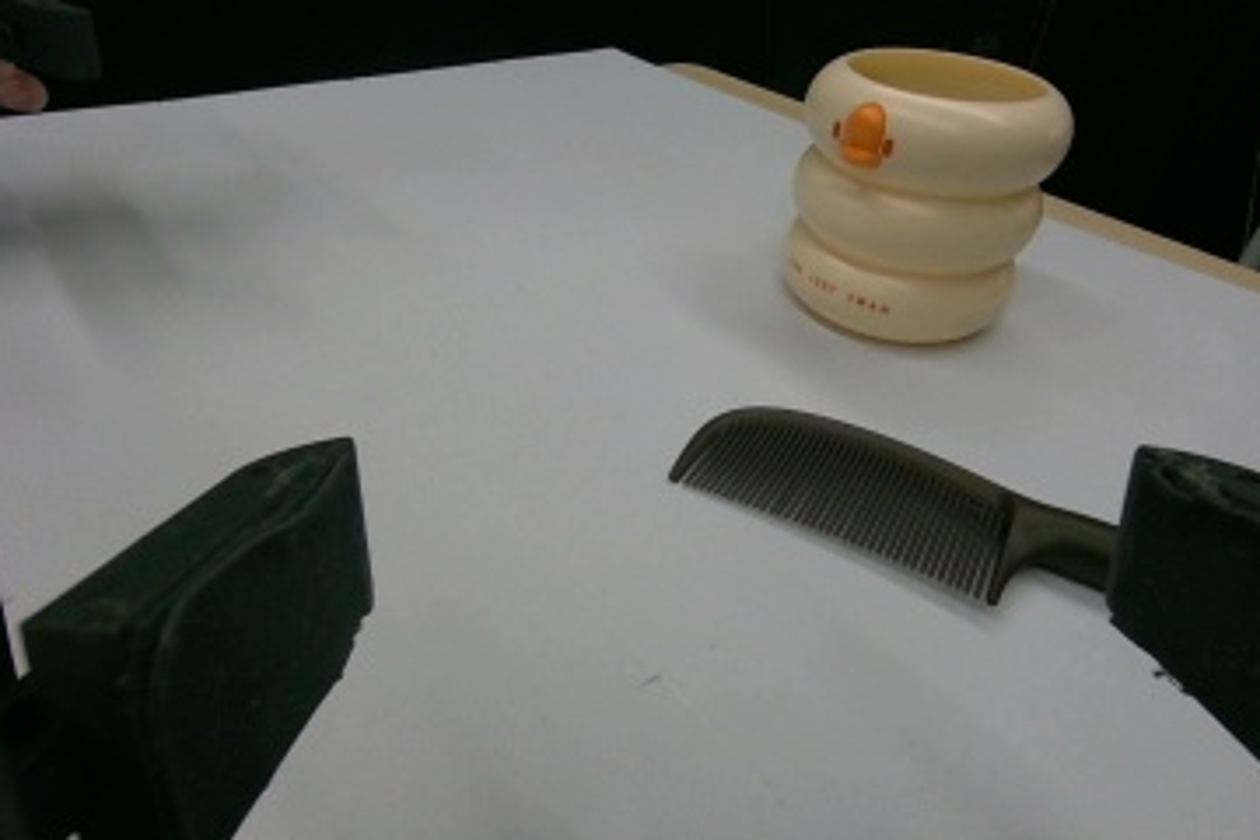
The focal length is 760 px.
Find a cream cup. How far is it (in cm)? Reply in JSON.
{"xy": [943, 124], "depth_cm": 26.5}
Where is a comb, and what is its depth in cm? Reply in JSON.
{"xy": [789, 463], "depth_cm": 25.1}
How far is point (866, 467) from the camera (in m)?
0.25
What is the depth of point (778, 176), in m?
0.47
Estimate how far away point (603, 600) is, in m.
0.21
